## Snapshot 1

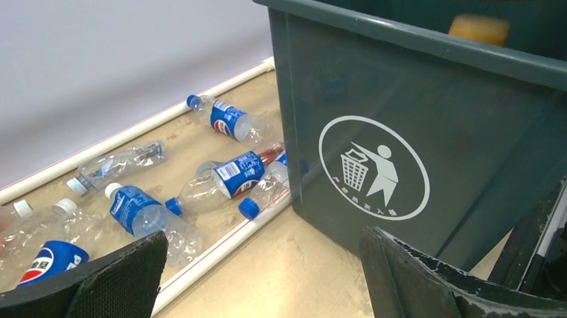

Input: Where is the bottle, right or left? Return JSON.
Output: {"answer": "left"}
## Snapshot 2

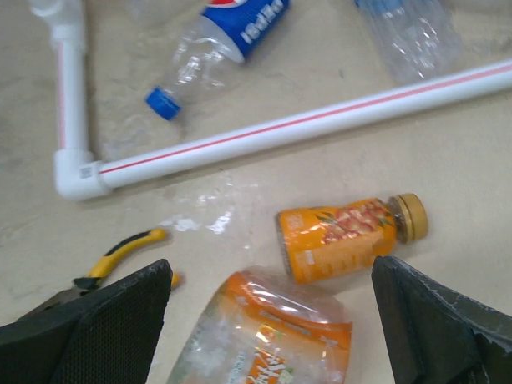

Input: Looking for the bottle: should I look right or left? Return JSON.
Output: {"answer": "right"}
